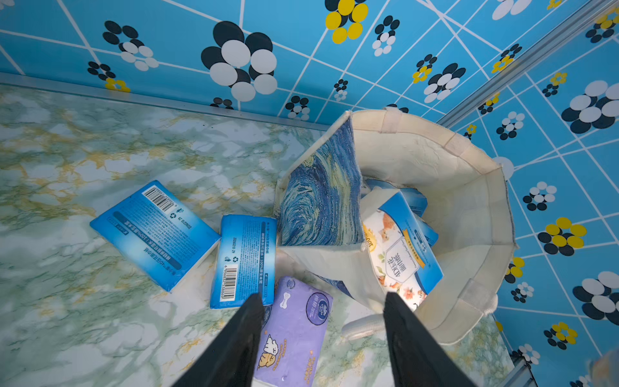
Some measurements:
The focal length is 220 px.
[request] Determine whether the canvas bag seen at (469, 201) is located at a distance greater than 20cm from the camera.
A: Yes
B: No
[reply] A
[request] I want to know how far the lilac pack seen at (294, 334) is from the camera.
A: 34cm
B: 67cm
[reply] A
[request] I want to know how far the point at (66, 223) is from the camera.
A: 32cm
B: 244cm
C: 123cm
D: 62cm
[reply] A
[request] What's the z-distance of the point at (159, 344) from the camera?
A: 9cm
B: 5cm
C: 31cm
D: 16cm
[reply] C
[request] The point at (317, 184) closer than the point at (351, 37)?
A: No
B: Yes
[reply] B
